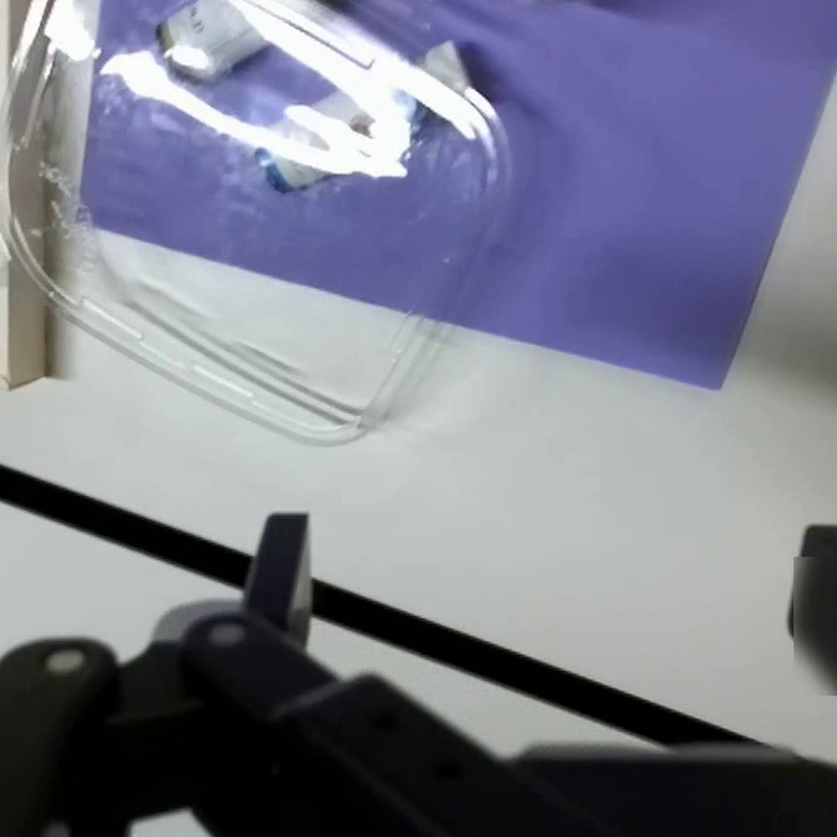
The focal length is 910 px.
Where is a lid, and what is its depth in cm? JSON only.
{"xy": [252, 171], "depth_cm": 34.7}
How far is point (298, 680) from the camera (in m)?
0.105
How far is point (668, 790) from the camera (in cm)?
9.2
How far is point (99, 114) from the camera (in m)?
0.353
